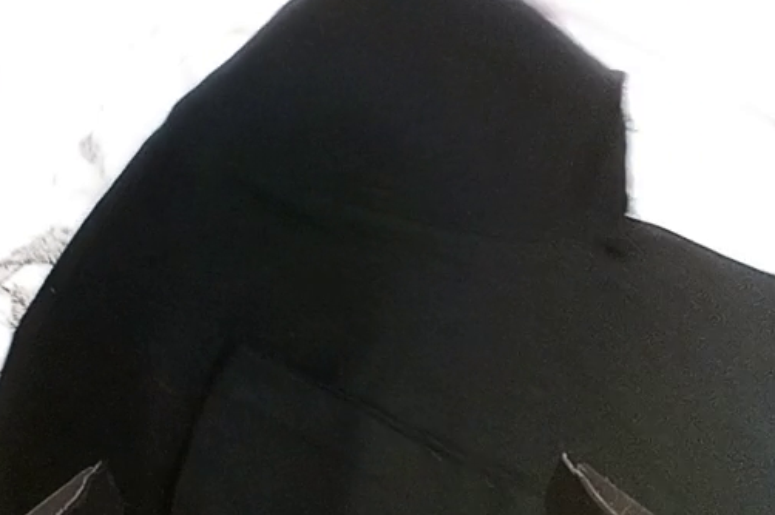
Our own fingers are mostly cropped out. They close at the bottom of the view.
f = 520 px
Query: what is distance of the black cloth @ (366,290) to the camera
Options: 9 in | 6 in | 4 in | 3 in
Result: 9 in
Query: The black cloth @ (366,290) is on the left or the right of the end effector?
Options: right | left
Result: right
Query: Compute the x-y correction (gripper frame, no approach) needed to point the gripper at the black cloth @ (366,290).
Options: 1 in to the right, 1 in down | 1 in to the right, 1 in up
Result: 1 in to the right, 1 in down
